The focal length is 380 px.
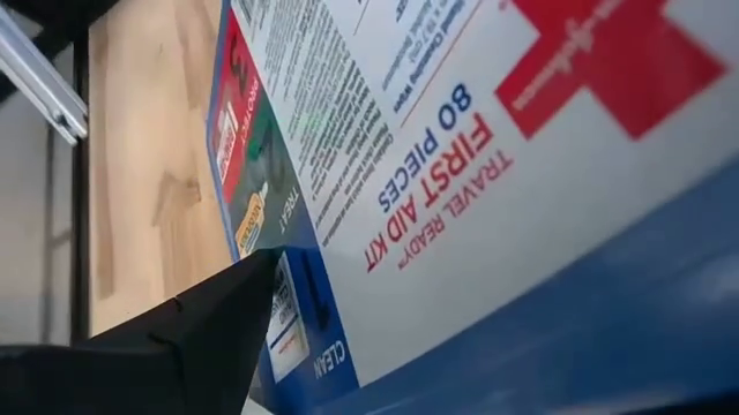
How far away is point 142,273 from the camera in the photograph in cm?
18.7

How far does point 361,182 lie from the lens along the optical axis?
7.3 cm

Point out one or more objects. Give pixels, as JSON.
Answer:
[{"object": "red cross", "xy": [601, 52]}]

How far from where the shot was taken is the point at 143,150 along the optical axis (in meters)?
0.217

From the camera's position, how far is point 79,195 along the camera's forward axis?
0.230m

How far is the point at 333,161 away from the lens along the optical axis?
0.079 meters

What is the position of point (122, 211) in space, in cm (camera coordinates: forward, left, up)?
(20.9, 13.7, -0.2)

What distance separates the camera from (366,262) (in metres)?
0.073

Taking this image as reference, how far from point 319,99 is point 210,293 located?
0.047 metres

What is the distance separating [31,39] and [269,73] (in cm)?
34.7

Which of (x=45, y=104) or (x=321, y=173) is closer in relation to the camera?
(x=321, y=173)

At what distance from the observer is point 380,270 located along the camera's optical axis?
0.070 m

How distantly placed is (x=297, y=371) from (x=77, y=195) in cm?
21.8

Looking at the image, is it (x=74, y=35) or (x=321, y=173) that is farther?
(x=74, y=35)

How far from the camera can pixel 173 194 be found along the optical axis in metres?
0.197

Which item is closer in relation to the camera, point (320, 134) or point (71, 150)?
point (320, 134)

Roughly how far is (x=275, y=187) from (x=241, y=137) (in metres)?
0.027

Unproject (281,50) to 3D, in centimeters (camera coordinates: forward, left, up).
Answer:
(9.5, 2.2, 4.0)
